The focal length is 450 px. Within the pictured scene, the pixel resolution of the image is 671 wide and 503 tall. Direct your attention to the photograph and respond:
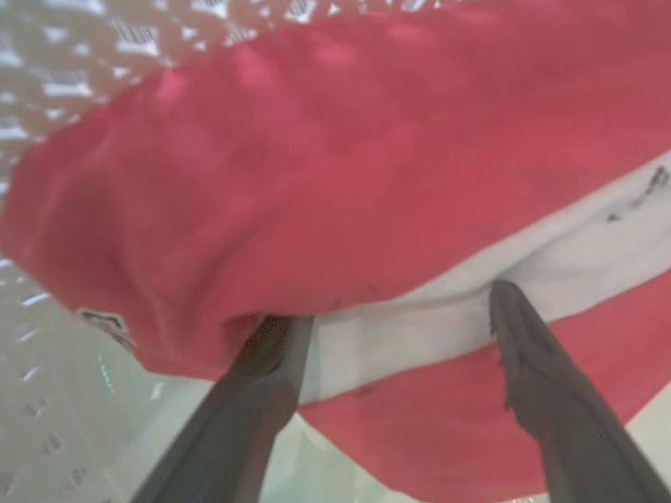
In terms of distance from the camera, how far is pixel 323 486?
0.159 meters

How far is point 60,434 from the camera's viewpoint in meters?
0.137

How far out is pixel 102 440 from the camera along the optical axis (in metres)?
0.147

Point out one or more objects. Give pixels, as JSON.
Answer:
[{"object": "white band", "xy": [614, 246]}]

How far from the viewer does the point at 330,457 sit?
0.156 m

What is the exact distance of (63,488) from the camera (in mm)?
142

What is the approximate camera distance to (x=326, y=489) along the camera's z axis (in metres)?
0.159
